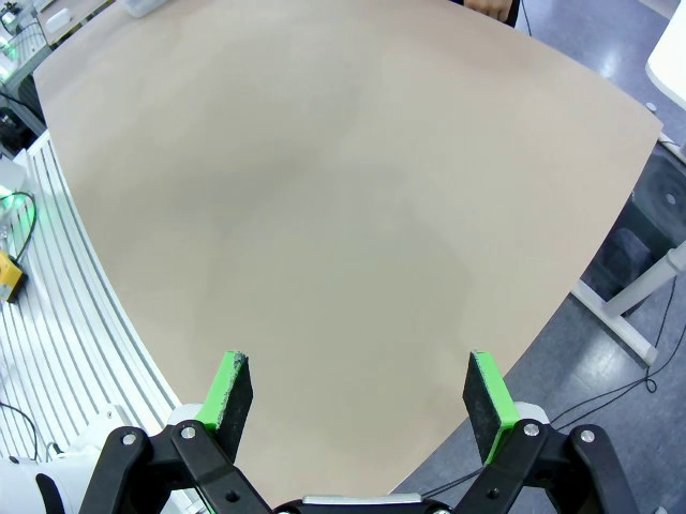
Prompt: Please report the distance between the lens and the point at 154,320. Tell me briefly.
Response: The camera sees the point at 154,320 at a depth of 33.9 cm.

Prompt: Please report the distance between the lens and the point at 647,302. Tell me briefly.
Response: The camera sees the point at 647,302 at a depth of 105.4 cm.

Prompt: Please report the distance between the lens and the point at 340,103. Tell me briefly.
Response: The camera sees the point at 340,103 at a depth of 40.9 cm.

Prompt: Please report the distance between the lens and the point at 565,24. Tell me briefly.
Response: The camera sees the point at 565,24 at a depth of 170.2 cm.

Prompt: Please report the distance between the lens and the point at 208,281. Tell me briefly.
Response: The camera sees the point at 208,281 at a depth of 34.6 cm.

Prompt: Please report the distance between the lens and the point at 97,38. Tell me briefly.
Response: The camera sees the point at 97,38 at a depth of 65.7 cm.

